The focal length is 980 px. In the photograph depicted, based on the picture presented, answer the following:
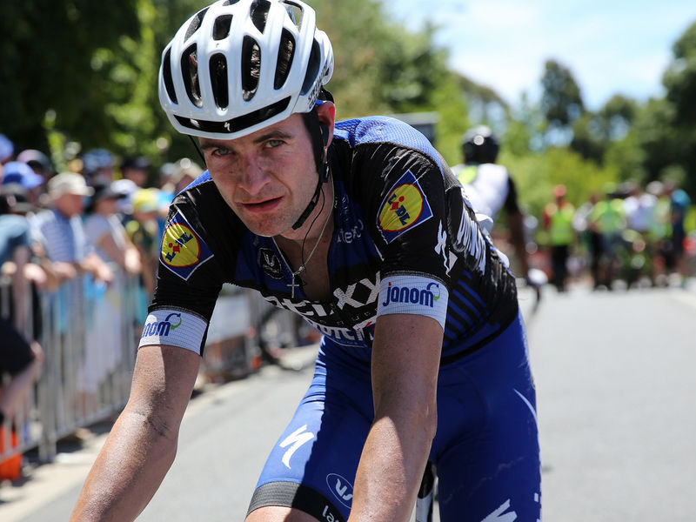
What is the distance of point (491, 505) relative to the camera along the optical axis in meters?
2.69

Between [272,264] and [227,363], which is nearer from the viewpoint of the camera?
[272,264]

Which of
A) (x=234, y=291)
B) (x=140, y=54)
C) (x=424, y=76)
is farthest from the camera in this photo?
(x=424, y=76)

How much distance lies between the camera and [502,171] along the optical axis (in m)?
7.11

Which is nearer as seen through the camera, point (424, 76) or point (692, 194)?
point (424, 76)

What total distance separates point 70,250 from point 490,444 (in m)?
5.63

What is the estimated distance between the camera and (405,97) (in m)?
45.0

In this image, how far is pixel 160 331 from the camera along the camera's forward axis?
2.47 meters

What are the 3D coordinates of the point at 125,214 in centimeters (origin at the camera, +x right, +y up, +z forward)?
(-215, 45, 957)

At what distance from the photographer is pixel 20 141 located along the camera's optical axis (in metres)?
13.2

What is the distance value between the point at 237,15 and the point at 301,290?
75cm

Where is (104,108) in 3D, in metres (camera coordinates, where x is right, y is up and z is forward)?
(-3.62, 2.27, 14.76)

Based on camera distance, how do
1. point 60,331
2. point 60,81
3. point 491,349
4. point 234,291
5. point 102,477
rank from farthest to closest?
point 60,81 → point 234,291 → point 60,331 → point 491,349 → point 102,477

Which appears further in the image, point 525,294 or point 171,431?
point 525,294

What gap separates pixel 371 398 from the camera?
2958mm

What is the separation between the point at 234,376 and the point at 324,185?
8.56m

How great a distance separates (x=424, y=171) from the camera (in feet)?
7.73

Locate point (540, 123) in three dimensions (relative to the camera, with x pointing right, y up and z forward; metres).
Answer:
(15.19, 10.87, 77.21)

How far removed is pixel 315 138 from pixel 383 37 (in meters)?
42.6

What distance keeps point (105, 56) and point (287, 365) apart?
20.6ft

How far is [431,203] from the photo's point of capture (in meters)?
2.32

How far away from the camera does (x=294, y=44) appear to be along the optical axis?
2.35 metres

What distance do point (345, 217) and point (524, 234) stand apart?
3709 millimetres
